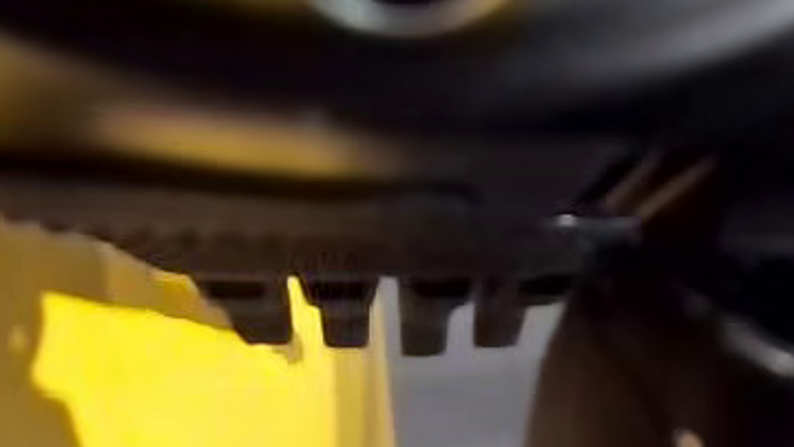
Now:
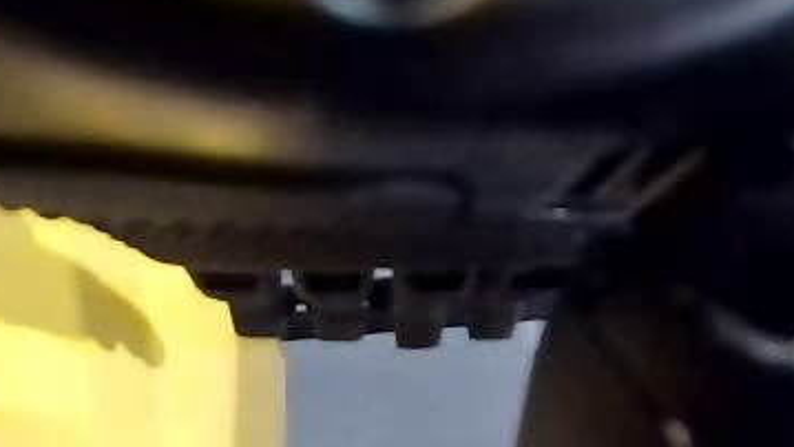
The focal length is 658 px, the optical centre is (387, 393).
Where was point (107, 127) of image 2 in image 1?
moved
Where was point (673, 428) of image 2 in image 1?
on the gripper
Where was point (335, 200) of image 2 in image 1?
on the gripper
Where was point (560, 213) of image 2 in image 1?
on the gripper
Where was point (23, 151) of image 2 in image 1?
on the gripper
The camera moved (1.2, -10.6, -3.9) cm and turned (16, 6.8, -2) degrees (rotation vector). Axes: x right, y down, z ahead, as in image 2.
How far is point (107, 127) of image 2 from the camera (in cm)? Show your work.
In image 1: it moved, so can't triangulate
Estimated depth ≈ 5.0 cm
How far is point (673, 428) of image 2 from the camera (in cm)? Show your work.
In image 1: it moves with the camera, so can't triangulate
Estimated depth ≈ 5.2 cm
